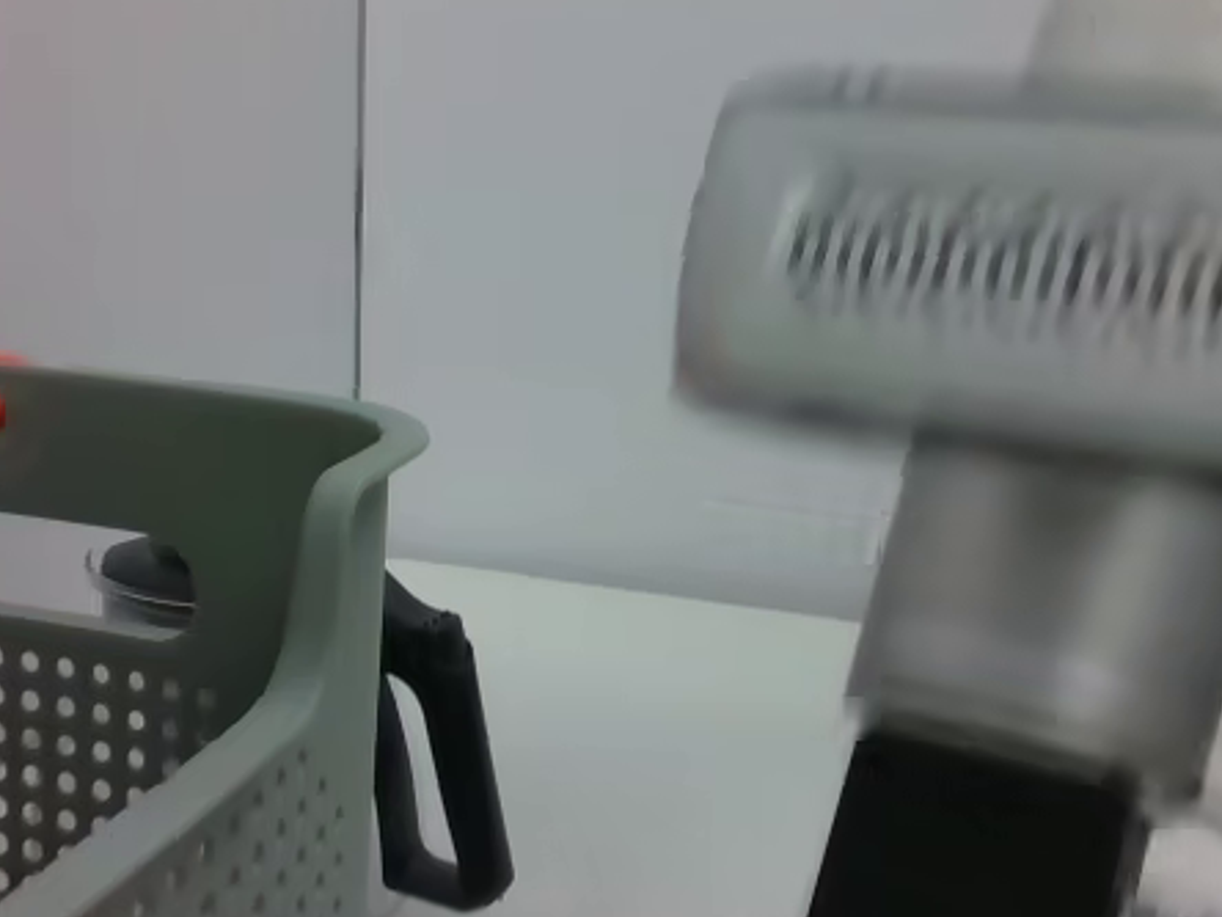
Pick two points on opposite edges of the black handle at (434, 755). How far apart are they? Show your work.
Actual size: about 9.5 cm
Edge pixels: (416, 601), (452, 907)
Size in pixels = sqrt((452 - 416)^2 + (907 - 601)^2) = 308 px
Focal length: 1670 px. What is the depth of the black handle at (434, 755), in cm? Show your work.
Depth = focal length * actual size / size in pixels = 1670 * 9.5 / 308 = 51.5 cm
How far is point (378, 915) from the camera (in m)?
0.544
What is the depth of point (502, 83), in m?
0.852
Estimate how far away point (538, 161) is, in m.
0.858
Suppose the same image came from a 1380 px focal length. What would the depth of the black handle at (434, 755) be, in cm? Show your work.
Depth = focal length * actual size / size in pixels = 1380 * 9.5 / 308 = 42.6 cm
